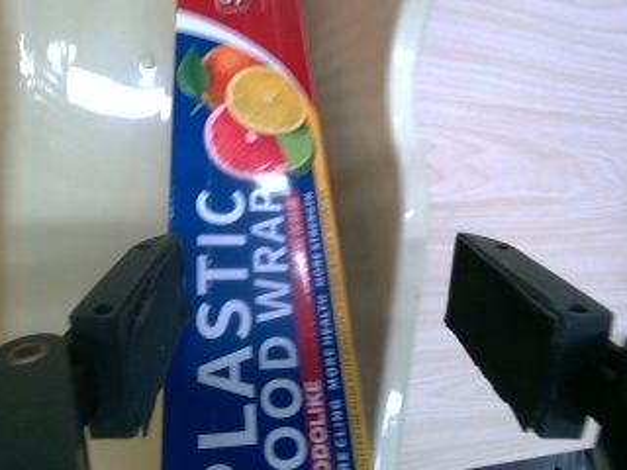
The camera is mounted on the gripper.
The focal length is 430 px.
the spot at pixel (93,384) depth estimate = 0.066 meters
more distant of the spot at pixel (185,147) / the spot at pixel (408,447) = the spot at pixel (408,447)
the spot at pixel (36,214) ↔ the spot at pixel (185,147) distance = 0.140 meters
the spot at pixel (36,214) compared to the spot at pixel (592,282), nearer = the spot at pixel (36,214)
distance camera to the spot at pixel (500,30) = 0.306 meters
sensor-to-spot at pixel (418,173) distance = 0.126 meters
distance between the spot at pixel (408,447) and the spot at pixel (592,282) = 0.209 meters
